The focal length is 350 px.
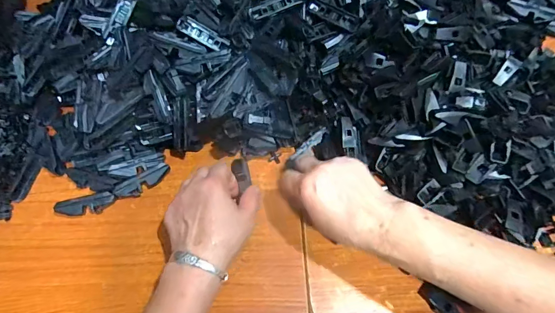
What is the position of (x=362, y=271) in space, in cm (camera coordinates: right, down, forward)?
(9.2, 12.5, 40.1)

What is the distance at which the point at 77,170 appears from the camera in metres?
0.45

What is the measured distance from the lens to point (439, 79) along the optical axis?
42.7 centimetres

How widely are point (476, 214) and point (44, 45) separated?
62.2cm

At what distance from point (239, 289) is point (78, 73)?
36.1 centimetres

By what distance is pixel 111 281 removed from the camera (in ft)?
1.30

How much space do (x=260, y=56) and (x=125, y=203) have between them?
0.846ft

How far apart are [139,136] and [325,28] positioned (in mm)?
288

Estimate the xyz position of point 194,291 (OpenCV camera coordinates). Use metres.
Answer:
(-0.074, 0.119, 0.313)

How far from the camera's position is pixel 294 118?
0.48 m

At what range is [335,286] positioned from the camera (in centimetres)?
39.2

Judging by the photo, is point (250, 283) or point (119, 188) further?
point (119, 188)

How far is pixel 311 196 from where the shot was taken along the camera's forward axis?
347 millimetres

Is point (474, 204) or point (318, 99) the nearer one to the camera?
point (474, 204)

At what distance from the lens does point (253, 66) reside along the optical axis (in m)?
0.46

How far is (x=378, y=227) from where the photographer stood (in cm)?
32.1

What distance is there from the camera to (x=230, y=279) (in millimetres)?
393

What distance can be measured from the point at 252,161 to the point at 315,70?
0.470 ft

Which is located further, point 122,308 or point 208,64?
point 208,64

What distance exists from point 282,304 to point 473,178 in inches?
9.87

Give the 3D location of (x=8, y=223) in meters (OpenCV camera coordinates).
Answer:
(-0.342, 0.085, 0.428)
